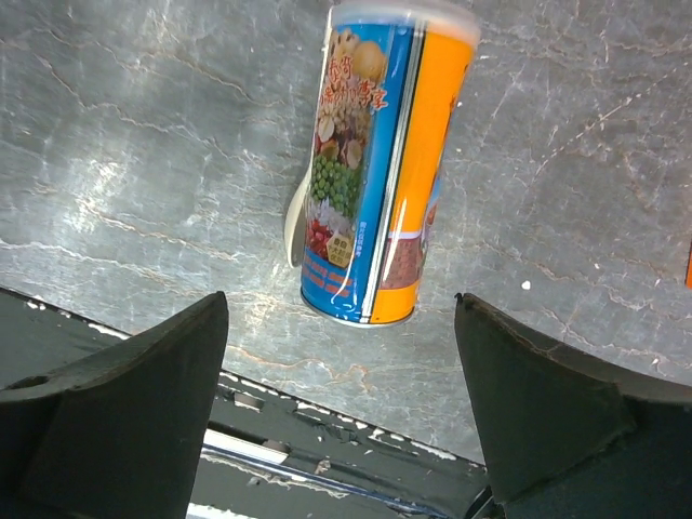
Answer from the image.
> what depth is the point at [560, 477] at
Answer in a sentence.
Along the camera's viewing axis, the point at [560, 477] is 7.9 cm out.
> Taking 10 cm as the threshold, is the point at [245, 489] beyond it from the camera? Reply YES or NO.
YES
> Compute the norm of the vector from the point at [653, 178] to the point at [125, 49]. Answer in a sentence.
The 3D distance between the point at [653, 178] and the point at [125, 49] comes to 32.7 cm.
> What's nearer the camera in this picture, the point at [185, 349] or the point at [125, 49]? Answer in a sentence.
From the camera's viewpoint, the closer of the point at [185, 349] and the point at [125, 49] is the point at [185, 349].
> Can you tell how far the point at [653, 178] is from the camera? Answer in a sentence.
The point at [653, 178] is at a depth of 28.1 cm.
> The point at [148, 196] or the point at [650, 174], farther from camera? Answer in a sentence.
Comparing the point at [148, 196] with the point at [650, 174], the object at greater depth is the point at [650, 174].
